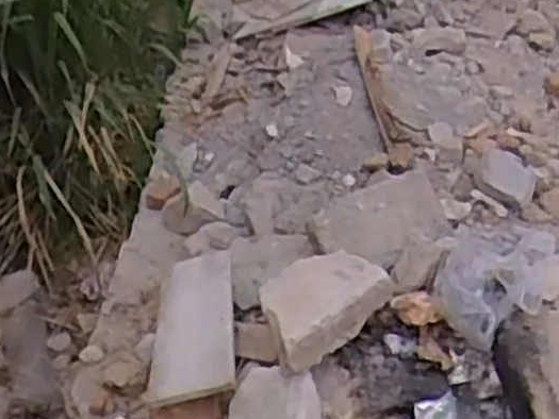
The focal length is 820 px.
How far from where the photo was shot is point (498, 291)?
1763mm

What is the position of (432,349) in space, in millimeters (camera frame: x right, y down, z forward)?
(335, 306, 1767)

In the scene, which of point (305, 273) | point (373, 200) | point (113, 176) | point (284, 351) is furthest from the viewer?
point (113, 176)

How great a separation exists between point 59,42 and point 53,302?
2.827 feet

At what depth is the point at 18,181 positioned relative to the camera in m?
2.813

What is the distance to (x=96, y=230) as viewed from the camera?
2931 mm

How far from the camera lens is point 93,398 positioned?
1.930m

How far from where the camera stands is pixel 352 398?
168.3 cm

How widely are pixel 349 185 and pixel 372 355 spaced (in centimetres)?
62.4

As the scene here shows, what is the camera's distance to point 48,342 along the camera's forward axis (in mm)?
2704

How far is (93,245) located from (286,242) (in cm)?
103.8

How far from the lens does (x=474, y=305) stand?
1733mm

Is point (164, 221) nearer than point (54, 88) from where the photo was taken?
Yes

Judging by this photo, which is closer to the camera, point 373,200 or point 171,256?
point 373,200

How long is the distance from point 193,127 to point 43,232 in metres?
0.618

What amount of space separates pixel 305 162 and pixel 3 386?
3.816 ft

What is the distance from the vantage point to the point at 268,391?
1626 mm

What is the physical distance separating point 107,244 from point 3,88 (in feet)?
1.996

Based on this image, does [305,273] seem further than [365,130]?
No

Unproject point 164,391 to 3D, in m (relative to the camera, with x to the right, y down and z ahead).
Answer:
(-0.225, 0.361, 1.645)

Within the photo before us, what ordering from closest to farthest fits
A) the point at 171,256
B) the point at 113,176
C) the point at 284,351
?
1. the point at 284,351
2. the point at 171,256
3. the point at 113,176

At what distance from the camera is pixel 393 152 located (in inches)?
89.41

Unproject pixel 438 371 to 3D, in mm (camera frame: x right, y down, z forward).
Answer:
(337, 345, 1717)
